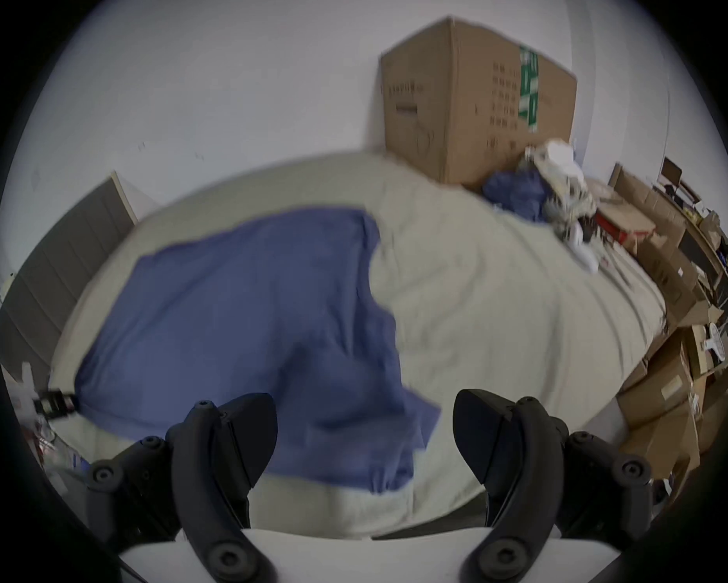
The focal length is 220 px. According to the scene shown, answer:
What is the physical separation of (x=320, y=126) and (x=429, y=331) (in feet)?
3.440

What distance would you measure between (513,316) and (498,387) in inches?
4.03

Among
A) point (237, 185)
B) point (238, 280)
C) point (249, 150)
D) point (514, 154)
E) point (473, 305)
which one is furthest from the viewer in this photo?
point (249, 150)

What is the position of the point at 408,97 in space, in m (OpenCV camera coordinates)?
(0.149, -0.661, 0.559)

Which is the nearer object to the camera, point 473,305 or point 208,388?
point 208,388

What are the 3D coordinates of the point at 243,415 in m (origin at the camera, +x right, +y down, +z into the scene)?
(-0.048, 0.049, 0.072)

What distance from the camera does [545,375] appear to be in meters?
0.187

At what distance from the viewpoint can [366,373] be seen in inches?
8.15

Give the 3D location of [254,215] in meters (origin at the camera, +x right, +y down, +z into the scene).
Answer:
(-0.268, -0.184, 0.482)

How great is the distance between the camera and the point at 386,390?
191 mm

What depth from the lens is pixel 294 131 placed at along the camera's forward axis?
832 millimetres

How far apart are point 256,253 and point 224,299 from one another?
9.9cm

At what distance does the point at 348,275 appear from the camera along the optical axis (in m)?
0.304

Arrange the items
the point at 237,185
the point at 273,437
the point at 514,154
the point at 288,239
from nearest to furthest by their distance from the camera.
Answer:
the point at 273,437 → the point at 288,239 → the point at 514,154 → the point at 237,185

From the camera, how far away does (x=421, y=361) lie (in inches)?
8.67

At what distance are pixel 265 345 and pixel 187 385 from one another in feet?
0.396

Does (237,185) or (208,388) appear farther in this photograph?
(237,185)

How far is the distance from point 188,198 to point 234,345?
0.979 meters

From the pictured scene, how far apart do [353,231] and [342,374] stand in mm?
238

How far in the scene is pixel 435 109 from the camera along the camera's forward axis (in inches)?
17.71

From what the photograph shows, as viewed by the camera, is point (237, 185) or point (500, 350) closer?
point (500, 350)

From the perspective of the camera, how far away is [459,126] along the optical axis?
428mm

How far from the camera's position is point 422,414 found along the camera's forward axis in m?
0.176
